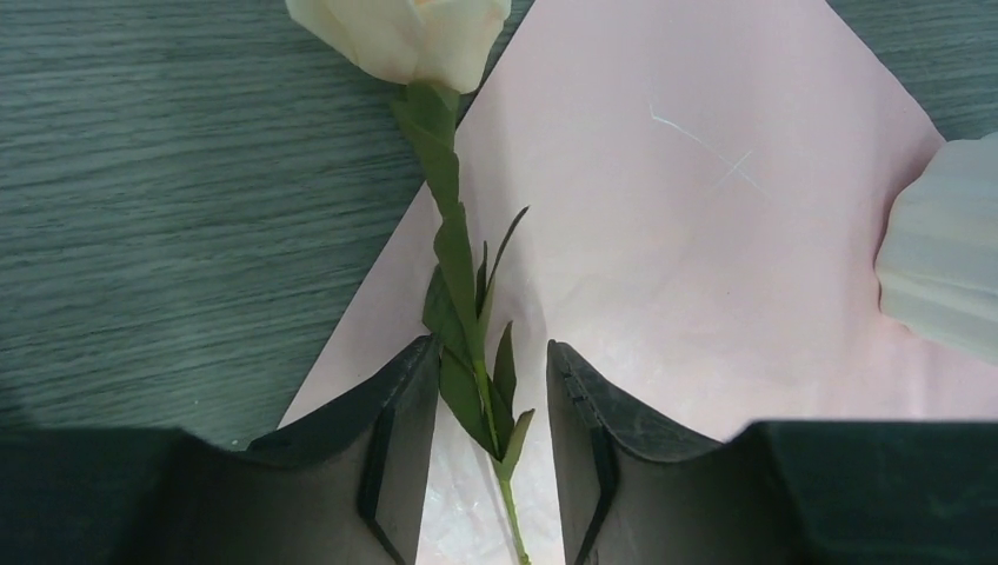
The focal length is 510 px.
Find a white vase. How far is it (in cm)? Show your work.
Pixel: (937, 259)
Edge pixels: (936, 153), (936, 340)
Apparent span = 340 - 153 = 187 px
Physical span ≈ 6.9 cm
Distance = focal length · physical span / apparent span = 510 · 6.9 / 187 = 18.8 cm
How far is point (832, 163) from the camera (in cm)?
18.2
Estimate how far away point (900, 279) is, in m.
0.190
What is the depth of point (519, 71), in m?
0.145
